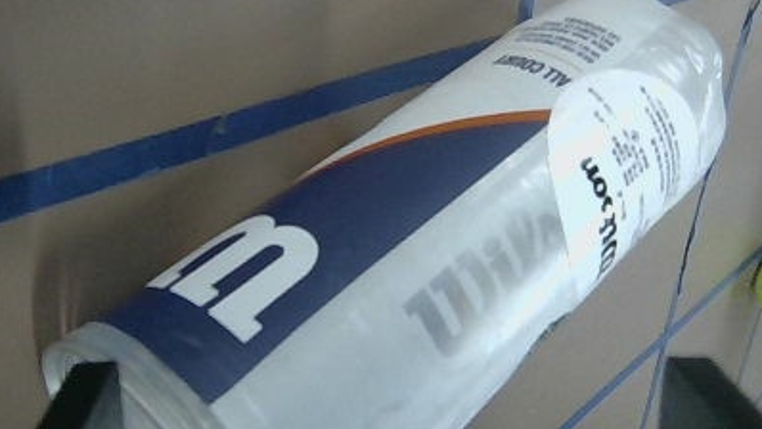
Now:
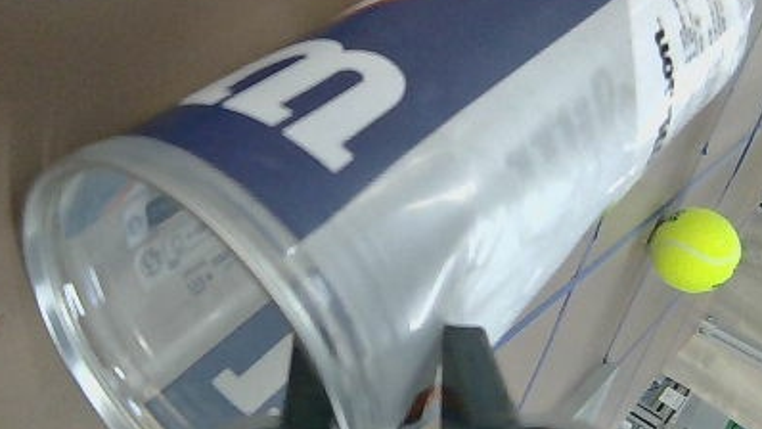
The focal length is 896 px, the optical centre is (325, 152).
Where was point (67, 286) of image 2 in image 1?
out of view
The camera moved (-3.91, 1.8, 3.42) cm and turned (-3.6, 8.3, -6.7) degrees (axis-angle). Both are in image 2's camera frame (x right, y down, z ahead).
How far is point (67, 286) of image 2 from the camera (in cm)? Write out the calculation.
Same point in image 1: out of view, so can't triangulate
Estimated depth ≈ 17.3 cm
